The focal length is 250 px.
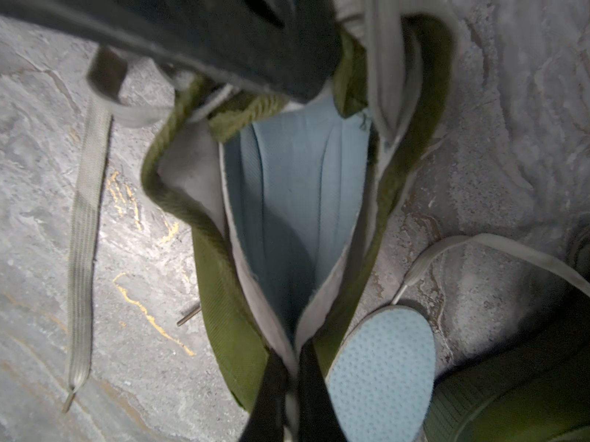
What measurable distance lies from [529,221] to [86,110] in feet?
0.963

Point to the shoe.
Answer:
[219,305]

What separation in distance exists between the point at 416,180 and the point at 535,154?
0.289ft

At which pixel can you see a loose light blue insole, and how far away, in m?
(381, 376), 0.188 m

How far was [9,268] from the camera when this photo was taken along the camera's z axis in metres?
0.143

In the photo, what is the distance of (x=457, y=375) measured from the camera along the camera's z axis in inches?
7.54

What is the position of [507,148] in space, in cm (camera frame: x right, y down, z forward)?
(14.5, -4.6, 16.8)

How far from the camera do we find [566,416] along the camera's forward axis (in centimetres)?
14.3

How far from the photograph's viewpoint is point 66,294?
0.150 meters

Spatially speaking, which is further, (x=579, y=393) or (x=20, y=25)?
(x=579, y=393)

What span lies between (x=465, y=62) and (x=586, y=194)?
0.446 ft

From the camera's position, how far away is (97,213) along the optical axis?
14.3 cm

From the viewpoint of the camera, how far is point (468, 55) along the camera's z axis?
15.2cm

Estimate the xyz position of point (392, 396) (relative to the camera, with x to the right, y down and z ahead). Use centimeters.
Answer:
(7.4, 12.5, 19.2)

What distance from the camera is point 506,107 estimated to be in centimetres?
16.2

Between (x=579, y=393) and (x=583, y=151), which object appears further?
(x=583, y=151)

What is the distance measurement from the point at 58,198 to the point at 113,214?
0.096 feet

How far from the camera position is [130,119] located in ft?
0.433
